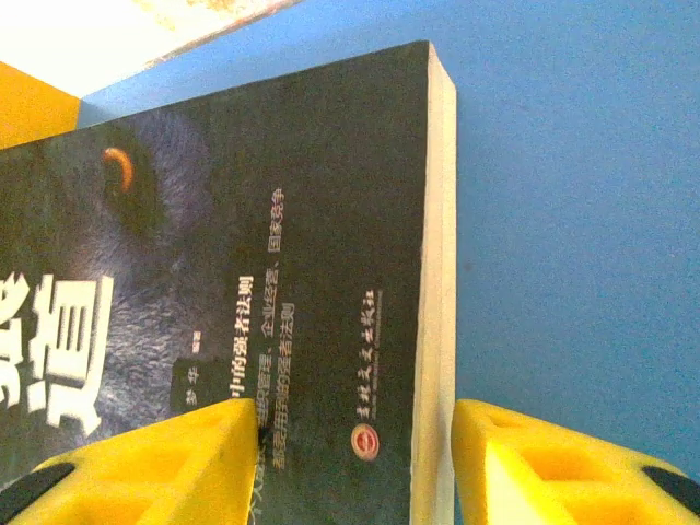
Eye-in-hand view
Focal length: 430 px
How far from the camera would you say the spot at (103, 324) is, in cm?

approximately 12.8 centimeters

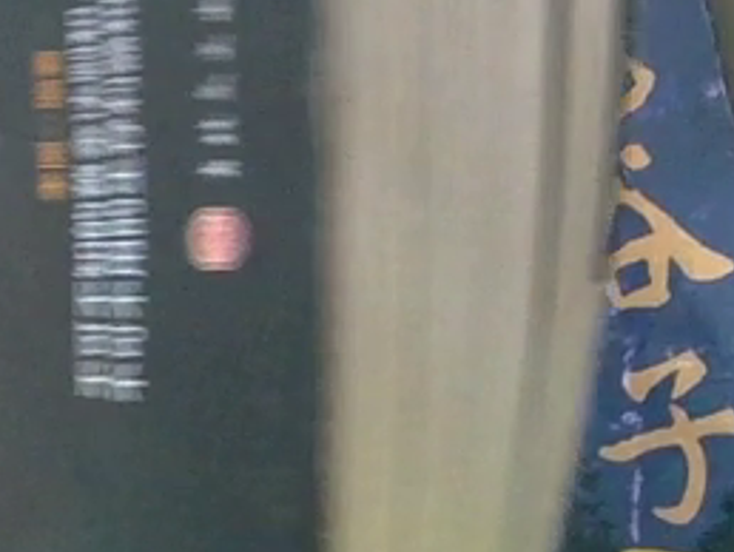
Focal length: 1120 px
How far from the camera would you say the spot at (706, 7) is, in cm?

approximately 21.6 centimeters

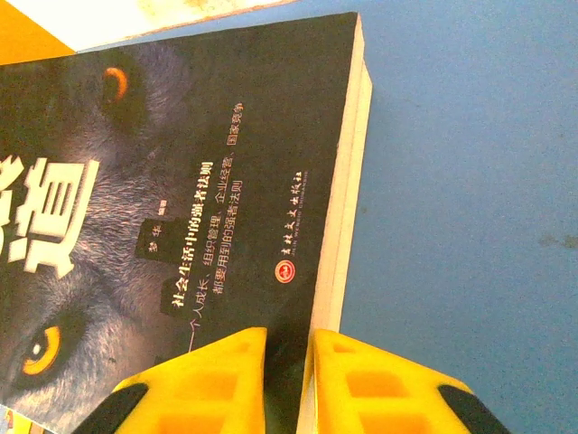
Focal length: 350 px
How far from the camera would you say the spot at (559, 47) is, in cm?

approximately 11.0 centimeters

